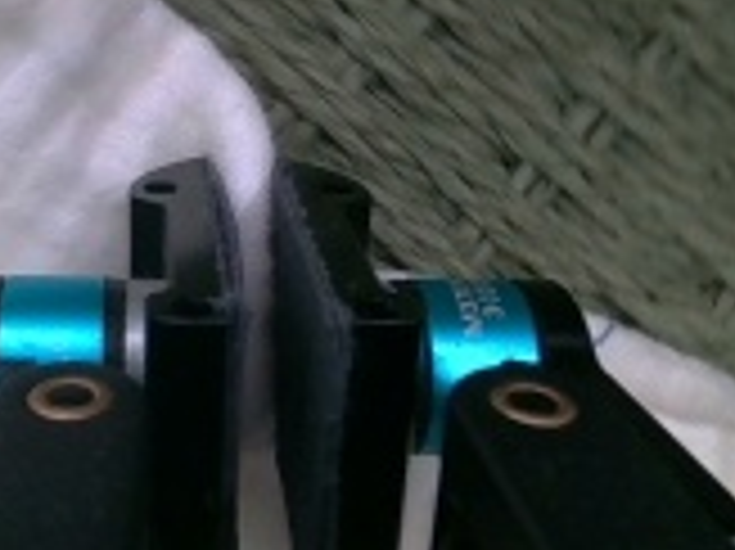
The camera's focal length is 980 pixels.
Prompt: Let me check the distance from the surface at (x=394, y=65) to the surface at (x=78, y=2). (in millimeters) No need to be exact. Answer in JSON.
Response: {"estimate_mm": 39}

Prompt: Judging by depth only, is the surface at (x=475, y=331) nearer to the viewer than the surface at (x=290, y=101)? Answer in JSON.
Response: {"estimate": true}

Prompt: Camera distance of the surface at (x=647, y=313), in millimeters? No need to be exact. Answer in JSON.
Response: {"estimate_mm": 128}

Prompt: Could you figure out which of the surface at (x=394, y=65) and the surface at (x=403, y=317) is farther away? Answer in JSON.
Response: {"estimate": "surface at (x=394, y=65)"}

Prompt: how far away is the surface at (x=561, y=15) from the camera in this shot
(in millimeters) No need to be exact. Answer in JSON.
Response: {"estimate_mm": 122}

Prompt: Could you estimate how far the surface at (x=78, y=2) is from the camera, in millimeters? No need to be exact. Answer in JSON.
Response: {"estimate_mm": 103}

